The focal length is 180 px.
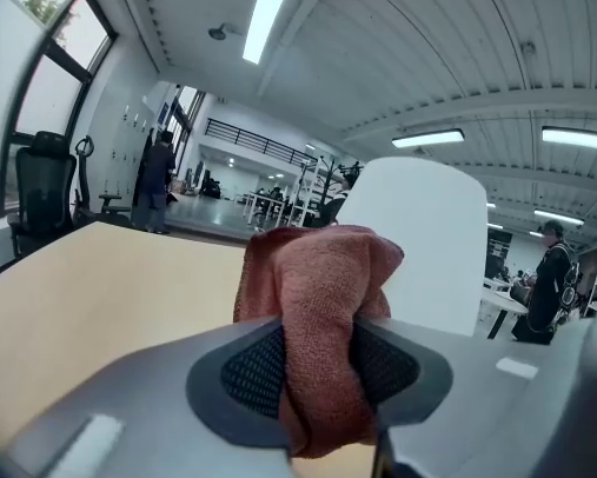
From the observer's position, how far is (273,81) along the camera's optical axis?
89.27 inches

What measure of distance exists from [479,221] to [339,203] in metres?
0.747

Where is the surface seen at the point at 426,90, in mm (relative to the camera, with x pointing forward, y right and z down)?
(1412, 1538, -1826)

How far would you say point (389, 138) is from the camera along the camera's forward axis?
2945 millimetres

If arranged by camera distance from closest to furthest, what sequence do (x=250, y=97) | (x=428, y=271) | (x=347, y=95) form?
(x=428, y=271), (x=347, y=95), (x=250, y=97)

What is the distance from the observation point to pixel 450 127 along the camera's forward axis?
1829mm

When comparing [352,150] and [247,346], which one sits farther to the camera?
[352,150]

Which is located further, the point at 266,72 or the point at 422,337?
the point at 266,72

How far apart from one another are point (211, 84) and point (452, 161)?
4.964 m

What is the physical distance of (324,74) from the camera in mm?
1854

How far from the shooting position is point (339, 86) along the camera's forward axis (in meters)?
2.009

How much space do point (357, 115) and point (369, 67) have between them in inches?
47.79

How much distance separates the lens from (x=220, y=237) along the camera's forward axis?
10.228ft

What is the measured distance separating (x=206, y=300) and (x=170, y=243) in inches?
17.64

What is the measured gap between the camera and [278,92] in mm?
2554

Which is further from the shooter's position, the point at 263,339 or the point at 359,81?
the point at 359,81

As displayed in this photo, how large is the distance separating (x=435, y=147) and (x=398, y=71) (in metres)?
1.942

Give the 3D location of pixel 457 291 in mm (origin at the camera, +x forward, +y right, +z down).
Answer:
(91, 105, 37)

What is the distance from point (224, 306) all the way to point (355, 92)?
117.83 inches

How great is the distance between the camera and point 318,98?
2474 mm

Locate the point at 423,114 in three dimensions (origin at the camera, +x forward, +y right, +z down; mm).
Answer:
(1748, 1685, -1704)

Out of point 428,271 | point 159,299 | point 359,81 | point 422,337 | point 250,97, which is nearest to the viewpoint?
point 422,337

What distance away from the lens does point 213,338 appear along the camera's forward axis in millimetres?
76
